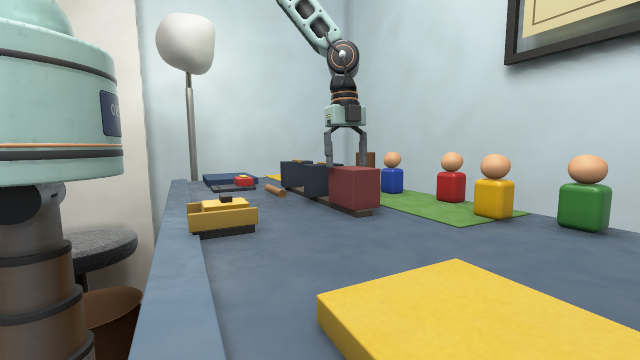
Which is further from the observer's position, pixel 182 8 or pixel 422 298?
pixel 182 8

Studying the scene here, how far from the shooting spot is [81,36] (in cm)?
136.2

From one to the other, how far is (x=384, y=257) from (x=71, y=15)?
5.914 feet

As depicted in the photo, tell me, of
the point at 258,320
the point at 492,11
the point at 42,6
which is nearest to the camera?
the point at 258,320

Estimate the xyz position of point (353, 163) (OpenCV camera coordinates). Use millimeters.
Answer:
(246, -121, 2096)

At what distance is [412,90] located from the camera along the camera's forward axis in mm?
1530

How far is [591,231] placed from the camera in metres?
0.468

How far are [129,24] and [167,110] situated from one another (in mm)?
439

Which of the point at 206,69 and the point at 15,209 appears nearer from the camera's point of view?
the point at 15,209

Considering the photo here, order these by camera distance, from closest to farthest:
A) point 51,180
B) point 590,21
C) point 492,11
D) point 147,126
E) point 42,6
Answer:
point 51,180 → point 42,6 → point 590,21 → point 492,11 → point 147,126

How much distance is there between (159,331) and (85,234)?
153.3cm

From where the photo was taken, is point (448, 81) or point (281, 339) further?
point (448, 81)

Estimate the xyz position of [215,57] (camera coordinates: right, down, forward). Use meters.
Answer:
(-0.619, -0.726, 1.691)

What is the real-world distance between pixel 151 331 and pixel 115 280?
66.01 inches

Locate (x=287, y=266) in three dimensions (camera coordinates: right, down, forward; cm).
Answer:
(-4.1, 10.8, 35.7)

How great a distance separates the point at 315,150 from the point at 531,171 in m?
1.296

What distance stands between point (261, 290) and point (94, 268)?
1224 millimetres

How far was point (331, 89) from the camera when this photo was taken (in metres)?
0.640

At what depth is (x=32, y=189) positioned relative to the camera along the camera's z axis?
53.7 centimetres

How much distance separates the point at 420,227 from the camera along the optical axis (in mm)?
520

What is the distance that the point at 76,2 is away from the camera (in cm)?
134.2

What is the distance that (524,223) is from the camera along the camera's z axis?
53.8cm

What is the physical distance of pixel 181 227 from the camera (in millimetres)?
500
